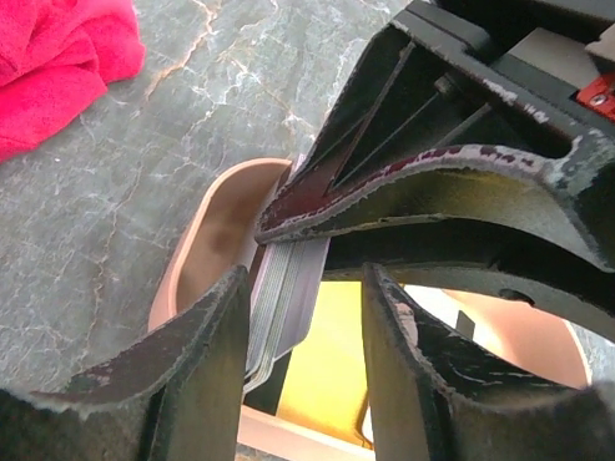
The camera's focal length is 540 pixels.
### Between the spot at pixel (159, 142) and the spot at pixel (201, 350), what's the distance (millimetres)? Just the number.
175

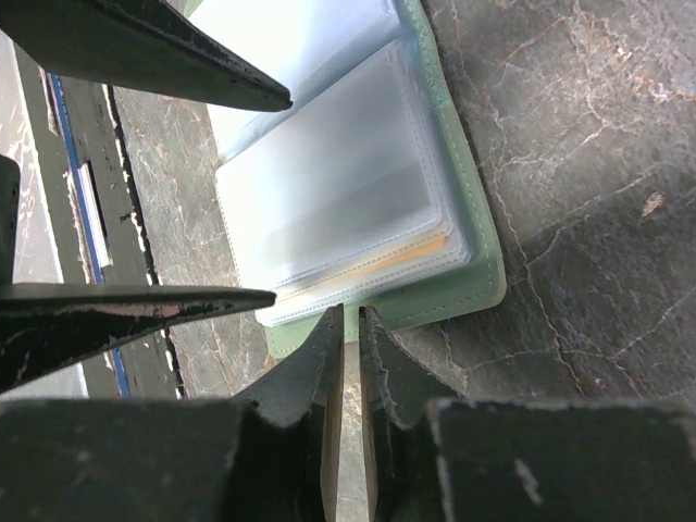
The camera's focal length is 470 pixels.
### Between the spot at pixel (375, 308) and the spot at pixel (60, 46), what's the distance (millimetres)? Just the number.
115

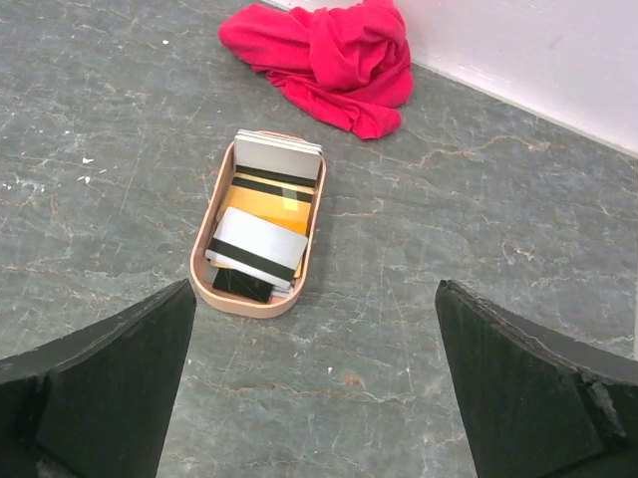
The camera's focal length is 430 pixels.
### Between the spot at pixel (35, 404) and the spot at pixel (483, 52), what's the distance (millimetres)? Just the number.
639

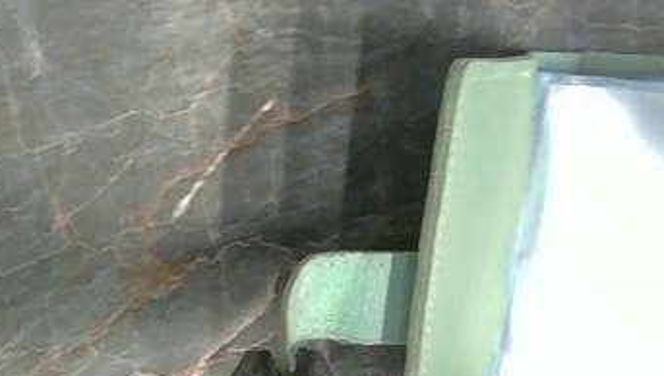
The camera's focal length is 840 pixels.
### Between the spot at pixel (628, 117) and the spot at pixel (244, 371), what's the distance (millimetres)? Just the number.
150

